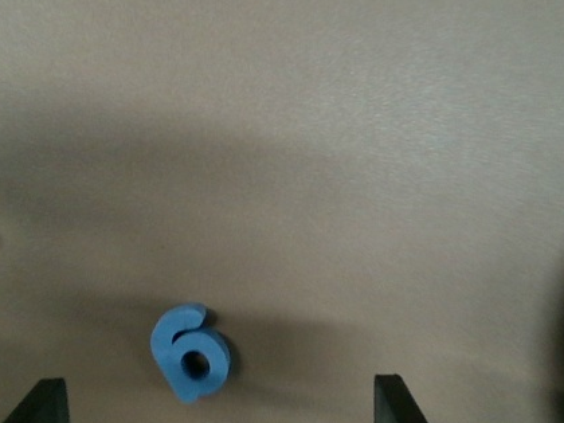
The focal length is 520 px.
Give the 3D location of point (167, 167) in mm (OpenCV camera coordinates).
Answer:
(-41, -16, 184)

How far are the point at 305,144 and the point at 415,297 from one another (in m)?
0.069

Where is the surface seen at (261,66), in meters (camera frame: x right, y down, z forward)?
(-0.007, -0.051, 0.181)

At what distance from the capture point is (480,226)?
0.191m

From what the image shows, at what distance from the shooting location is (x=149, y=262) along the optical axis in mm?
189

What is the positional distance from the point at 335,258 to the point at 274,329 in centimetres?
3.5

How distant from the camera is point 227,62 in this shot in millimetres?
180

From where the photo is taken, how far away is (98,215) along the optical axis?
18.6cm

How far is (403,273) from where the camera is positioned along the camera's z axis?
0.193 m

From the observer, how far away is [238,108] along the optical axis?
182mm

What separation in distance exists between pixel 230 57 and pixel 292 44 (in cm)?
2.2

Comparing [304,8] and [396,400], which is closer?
[396,400]

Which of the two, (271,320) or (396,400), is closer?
(396,400)

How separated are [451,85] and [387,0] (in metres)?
0.037

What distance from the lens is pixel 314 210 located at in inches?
7.42

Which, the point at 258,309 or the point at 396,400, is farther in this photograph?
the point at 258,309

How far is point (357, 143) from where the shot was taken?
0.609 feet

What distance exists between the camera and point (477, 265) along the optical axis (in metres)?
0.193

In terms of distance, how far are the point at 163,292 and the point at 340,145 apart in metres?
0.084

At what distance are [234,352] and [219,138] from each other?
7.9 cm

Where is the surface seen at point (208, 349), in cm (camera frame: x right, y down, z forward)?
(-2.6, 5.0, 18.7)
